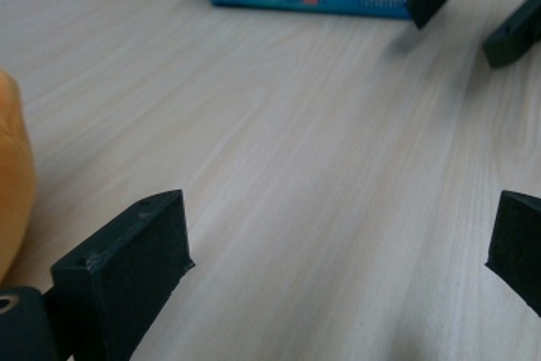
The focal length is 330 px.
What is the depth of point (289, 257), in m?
0.146
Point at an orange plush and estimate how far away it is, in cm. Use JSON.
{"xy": [11, 155], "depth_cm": 11.9}
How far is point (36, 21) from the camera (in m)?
0.290
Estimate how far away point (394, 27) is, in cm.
27.4
